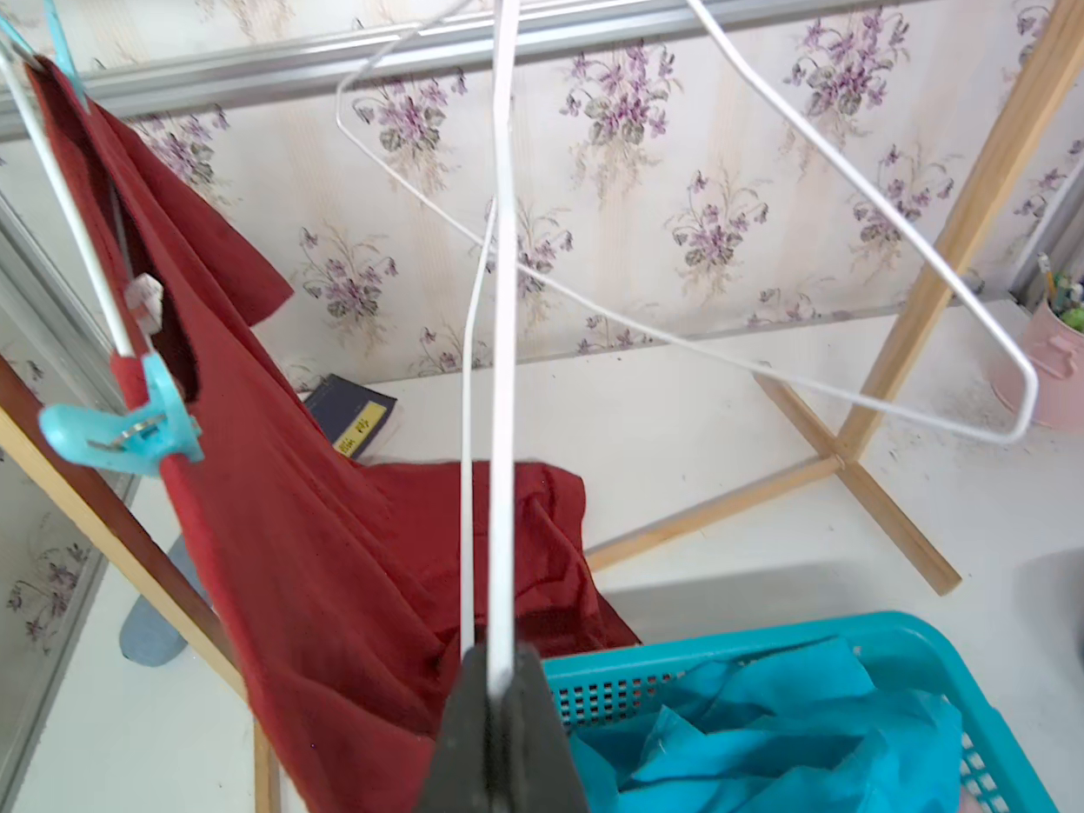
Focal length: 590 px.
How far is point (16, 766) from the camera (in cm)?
52.2
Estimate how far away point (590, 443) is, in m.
0.664
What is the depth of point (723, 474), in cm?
62.2
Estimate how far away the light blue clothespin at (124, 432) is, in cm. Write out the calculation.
Physical size ≈ 2.8 cm
Endpoints: (71, 461), (182, 402)
Apparent size = √((182 − 71)² + (461 − 402)²) = 126 px
Depth = focal length × physical size / apparent size = 590 × 2.8 / 126 = 13.1 cm
